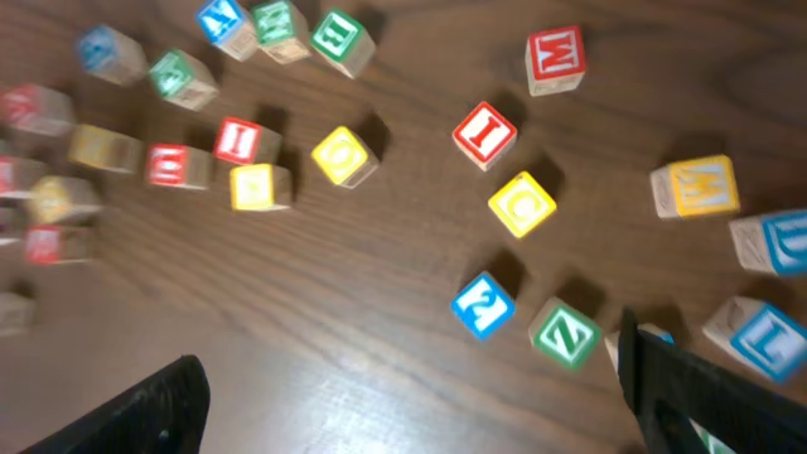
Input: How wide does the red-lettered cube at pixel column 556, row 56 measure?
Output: About 0.034 m.
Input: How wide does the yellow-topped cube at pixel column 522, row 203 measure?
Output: About 0.031 m.
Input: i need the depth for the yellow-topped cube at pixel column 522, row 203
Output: Close to 0.248 m.
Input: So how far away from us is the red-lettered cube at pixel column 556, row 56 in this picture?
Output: I'd say 0.246 m.
